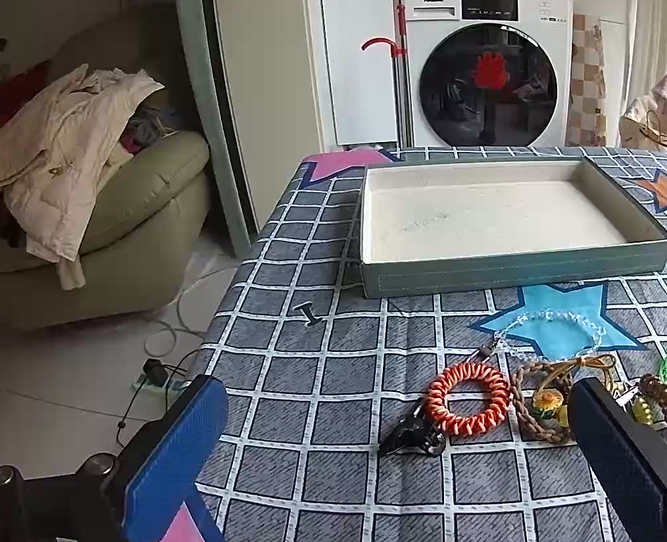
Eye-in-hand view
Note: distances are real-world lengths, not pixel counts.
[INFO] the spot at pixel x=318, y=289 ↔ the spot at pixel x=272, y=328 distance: 5.7 cm.
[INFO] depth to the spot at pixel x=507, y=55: 113.4 cm.
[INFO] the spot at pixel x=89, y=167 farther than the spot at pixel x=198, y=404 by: 80.4 cm.
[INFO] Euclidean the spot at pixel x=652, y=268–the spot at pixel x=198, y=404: 38.2 cm.
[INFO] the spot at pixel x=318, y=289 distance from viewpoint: 36.0 cm.
